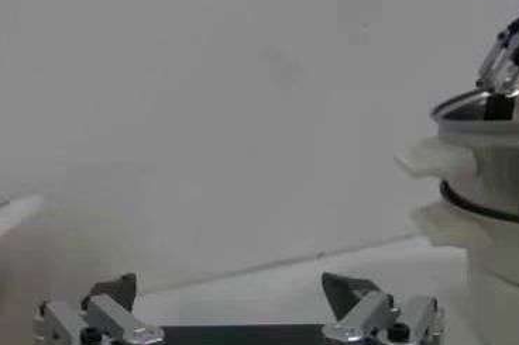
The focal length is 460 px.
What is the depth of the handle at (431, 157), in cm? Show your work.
True size ≈ 6.6 cm
Endpoints: (397, 156), (475, 160)
Size in pixels = sqrt((475 - 397)^2 + (160 - 156)^2) = 78 px
Depth = focal length * true size / size in pixels = 460 * 6.6 / 78 = 38.9 cm
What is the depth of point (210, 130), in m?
0.709
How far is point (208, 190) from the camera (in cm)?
72.6
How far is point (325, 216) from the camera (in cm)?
71.5
